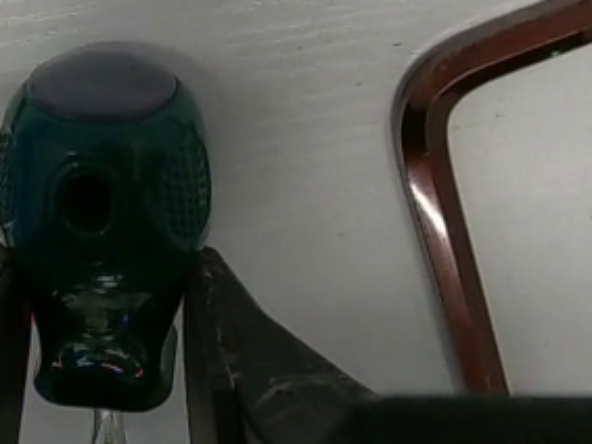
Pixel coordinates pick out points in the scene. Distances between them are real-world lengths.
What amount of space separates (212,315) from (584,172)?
0.09 metres

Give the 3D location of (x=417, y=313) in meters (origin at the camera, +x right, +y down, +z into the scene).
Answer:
(0.023, 0.018, 0.173)

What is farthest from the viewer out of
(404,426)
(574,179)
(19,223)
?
(574,179)

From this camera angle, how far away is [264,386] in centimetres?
8.6

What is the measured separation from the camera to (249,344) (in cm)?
9.8

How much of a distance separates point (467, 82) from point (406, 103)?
0.01m

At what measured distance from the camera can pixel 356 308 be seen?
0.557ft

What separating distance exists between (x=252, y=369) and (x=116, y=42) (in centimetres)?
6.8

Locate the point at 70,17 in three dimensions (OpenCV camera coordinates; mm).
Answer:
(-37, -34, 130)

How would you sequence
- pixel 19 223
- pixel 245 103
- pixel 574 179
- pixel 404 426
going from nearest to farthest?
pixel 404 426
pixel 19 223
pixel 245 103
pixel 574 179

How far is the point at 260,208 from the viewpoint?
0.15 metres

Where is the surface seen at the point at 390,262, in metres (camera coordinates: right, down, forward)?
(0.017, 0.008, 0.166)

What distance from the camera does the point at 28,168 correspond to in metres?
0.12

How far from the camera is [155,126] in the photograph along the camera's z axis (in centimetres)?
12.2

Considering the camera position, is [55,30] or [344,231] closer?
[55,30]

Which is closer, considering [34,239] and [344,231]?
[34,239]

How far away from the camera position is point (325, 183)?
0.506 feet

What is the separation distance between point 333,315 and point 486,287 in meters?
0.03

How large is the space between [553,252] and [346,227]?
42 millimetres

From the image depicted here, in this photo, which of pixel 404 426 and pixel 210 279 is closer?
pixel 404 426

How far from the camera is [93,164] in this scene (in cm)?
11.8

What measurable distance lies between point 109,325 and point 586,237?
0.314ft

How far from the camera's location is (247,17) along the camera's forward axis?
5.35 inches
